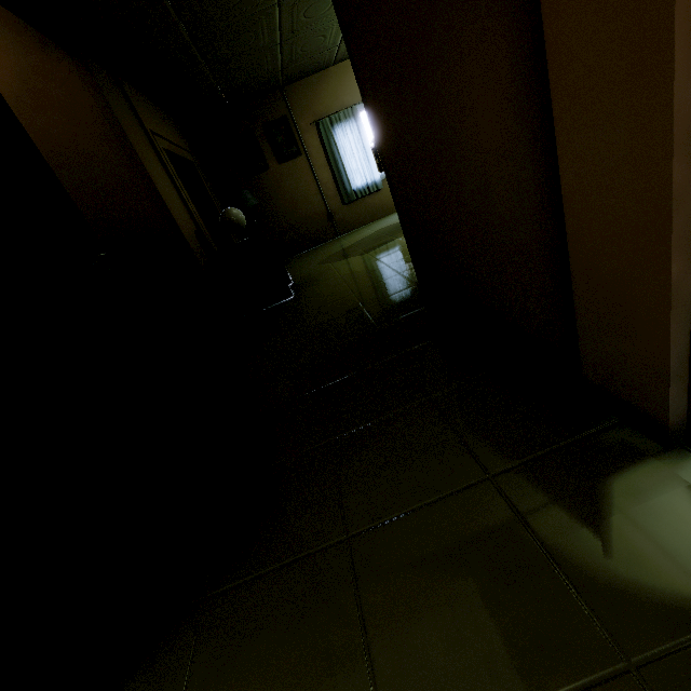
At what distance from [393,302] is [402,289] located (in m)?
0.26

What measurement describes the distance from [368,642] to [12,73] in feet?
15.8

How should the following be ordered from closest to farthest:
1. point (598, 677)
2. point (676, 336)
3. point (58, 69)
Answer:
point (598, 677), point (676, 336), point (58, 69)

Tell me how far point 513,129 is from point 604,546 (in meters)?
1.21

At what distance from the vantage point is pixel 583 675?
67 centimetres

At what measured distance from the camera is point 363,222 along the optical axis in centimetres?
741

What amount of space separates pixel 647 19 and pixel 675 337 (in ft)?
2.12

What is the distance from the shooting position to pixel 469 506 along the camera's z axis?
3.45ft

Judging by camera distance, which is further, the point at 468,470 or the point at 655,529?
the point at 468,470

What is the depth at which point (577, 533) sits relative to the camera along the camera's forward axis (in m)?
0.88

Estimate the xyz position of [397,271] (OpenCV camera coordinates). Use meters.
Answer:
(0.53, -0.75, 3.50)

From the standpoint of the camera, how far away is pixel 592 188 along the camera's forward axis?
0.86 m

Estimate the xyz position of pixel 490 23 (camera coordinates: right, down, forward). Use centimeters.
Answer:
(43, -95, 102)

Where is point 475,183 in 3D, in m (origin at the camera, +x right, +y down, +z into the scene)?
(0.54, -0.68, 1.45)

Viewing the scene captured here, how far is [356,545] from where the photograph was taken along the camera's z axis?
1079 mm

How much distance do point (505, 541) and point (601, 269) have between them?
78 cm

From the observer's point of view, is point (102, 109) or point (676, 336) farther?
point (102, 109)

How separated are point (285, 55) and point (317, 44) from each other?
54 centimetres

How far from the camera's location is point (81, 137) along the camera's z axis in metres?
3.26

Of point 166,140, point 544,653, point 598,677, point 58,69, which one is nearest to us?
point 598,677

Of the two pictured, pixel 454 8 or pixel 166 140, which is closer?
pixel 454 8

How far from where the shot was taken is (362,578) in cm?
99

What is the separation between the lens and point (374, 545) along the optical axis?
3.47 ft
